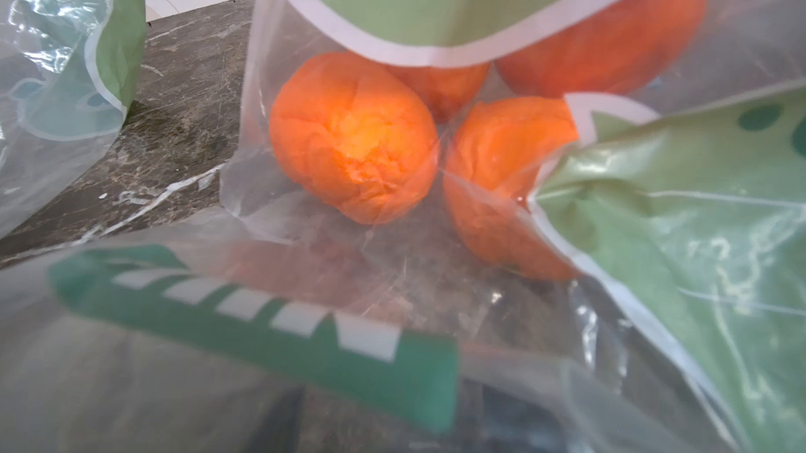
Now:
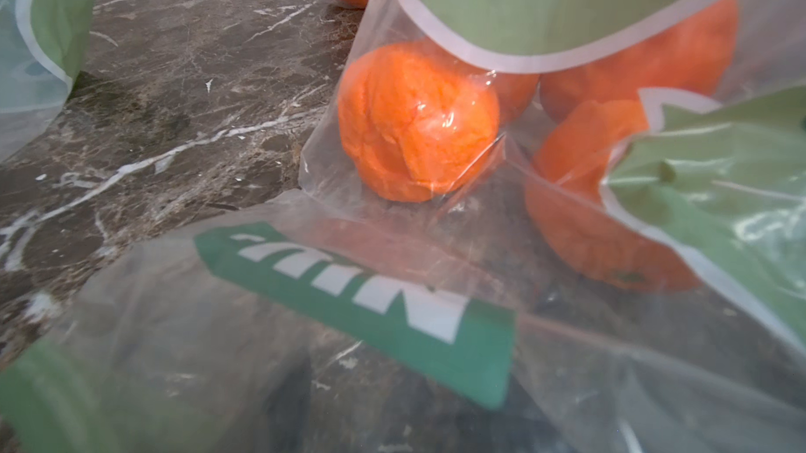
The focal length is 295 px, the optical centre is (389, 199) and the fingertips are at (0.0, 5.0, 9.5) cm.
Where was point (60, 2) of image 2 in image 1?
[119, 43]
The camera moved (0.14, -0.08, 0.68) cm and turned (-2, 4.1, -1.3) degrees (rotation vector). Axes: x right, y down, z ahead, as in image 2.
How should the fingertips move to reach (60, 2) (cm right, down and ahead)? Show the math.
In image 1: (119, 43)
Lens distortion: small
Without the rotation = (119, 43) rotated by (2, -4.1, 1.3) degrees = (75, 10)
Parallax in x = 75 - 60 = 15 px
Pixels from centre = 75 - 389 = -314 px
Depth = (focal length * move right - pixels from centre * move ahead) / parallax = (295 * 0.14 - (-314) * 0.68) / 15 = (41.3 - (-213.52)) / 15 = 254.82 / 15 = 17.0 cm
Right of the camera ≈ -19.1 cm
Down from the camera ≈ -10.7 cm
From the fingertips = (right, down, depth) - fingertips = (-19.1, -10.7, 17.0) - (0.0, 5.0, 9.5) = (-19.1, -15.7, 7.5) cm
Would the fingertips close on that exact spot? no
